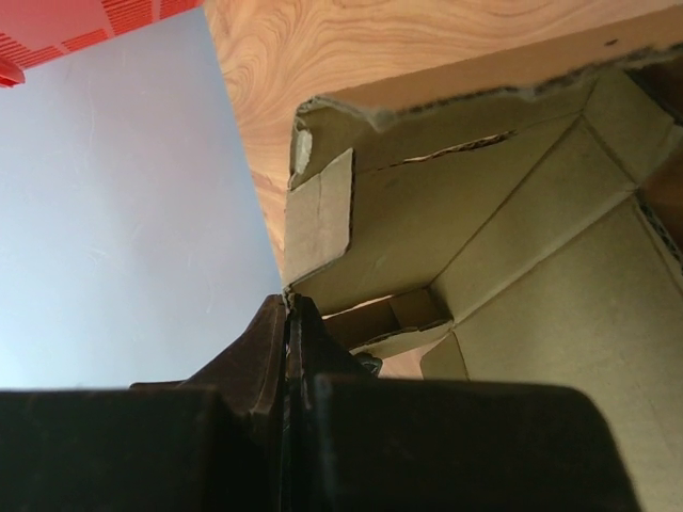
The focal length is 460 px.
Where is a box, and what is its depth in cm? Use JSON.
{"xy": [486, 261], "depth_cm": 17.2}
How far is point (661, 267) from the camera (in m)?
0.107
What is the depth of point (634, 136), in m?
0.104
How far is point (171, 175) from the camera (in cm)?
65.4
